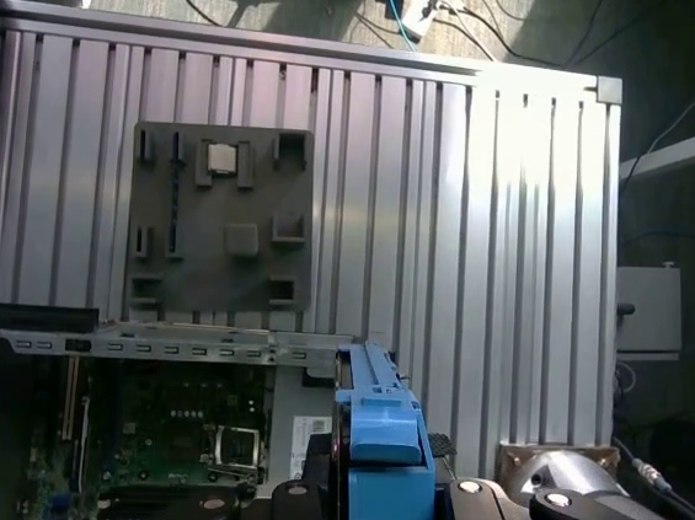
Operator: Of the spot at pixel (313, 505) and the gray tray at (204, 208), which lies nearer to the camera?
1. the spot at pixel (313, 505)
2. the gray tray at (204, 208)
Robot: 1
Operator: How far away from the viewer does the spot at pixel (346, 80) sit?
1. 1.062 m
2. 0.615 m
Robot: 2
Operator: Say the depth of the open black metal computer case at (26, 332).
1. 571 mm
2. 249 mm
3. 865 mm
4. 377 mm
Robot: 4
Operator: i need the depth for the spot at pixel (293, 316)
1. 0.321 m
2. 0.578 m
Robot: 2
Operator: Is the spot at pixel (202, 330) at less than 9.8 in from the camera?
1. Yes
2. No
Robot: 2
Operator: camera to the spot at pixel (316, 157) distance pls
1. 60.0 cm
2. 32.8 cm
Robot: 1
